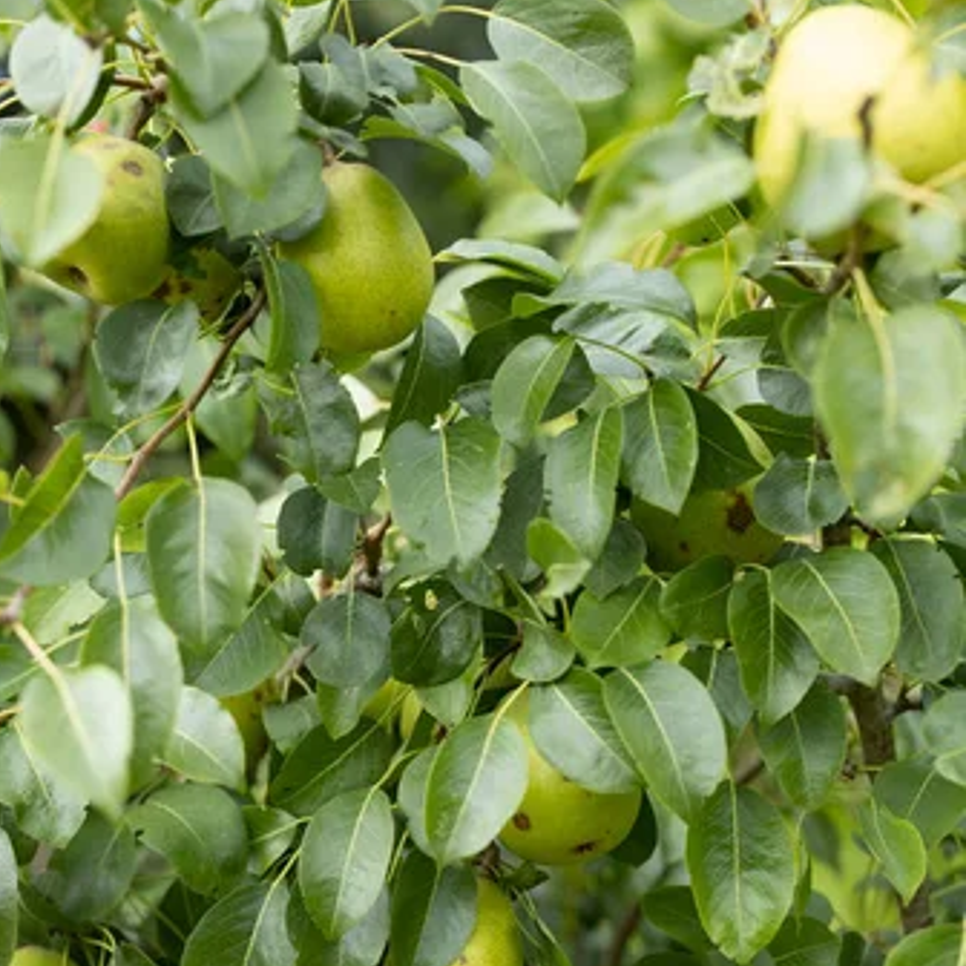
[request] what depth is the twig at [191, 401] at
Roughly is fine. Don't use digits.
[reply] ninety-eight centimetres
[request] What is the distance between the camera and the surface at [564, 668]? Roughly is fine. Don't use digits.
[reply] one hundred four centimetres
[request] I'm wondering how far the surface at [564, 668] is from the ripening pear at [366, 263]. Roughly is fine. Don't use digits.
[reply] seventeen centimetres
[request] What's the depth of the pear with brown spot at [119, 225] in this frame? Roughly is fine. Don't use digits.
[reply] one hundred centimetres
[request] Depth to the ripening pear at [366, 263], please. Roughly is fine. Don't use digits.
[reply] one hundred three centimetres
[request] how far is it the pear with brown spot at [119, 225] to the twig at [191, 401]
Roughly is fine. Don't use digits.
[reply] eight centimetres
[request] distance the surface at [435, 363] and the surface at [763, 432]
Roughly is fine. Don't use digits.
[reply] fourteen centimetres
